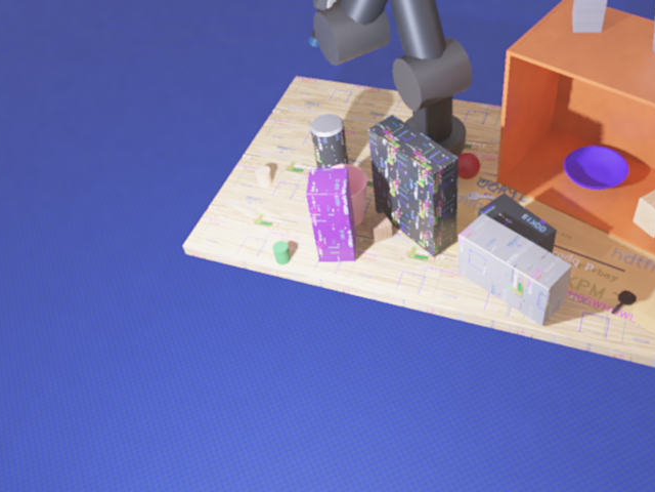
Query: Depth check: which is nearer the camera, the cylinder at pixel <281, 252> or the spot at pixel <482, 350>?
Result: The cylinder at pixel <281, 252>.
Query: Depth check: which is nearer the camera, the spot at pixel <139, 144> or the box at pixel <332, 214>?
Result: The box at pixel <332, 214>.
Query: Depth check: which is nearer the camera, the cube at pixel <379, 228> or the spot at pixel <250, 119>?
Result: The cube at pixel <379, 228>.
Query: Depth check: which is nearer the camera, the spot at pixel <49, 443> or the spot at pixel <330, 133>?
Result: The spot at pixel <330, 133>.
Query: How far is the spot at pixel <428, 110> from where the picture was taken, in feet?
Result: 4.6ft.
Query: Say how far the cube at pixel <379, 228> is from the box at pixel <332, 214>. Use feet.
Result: 0.4ft.
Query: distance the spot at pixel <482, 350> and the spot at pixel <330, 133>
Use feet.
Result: 2.7ft.
